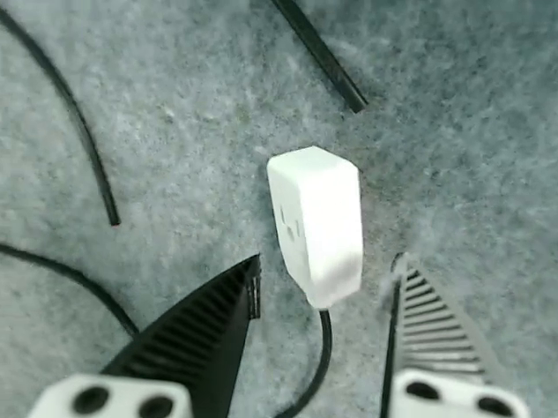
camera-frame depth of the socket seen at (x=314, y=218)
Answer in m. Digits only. 0.118
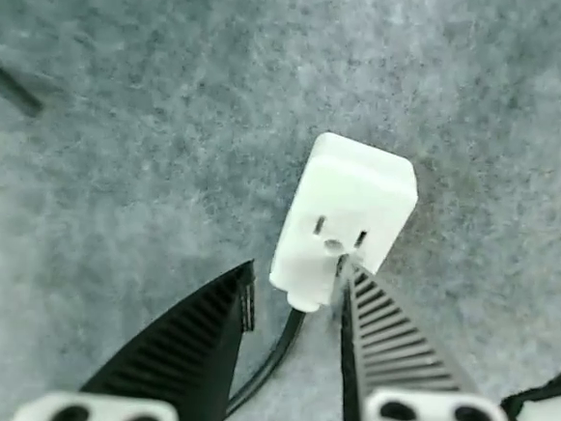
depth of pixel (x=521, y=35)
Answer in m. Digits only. 0.119
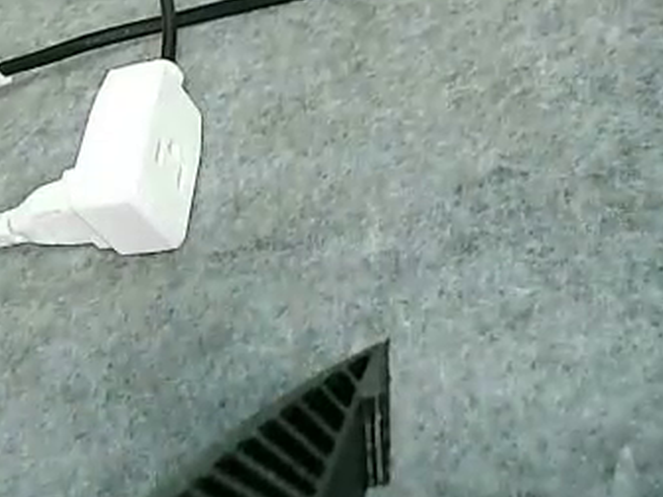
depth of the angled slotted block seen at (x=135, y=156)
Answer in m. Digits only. 0.235
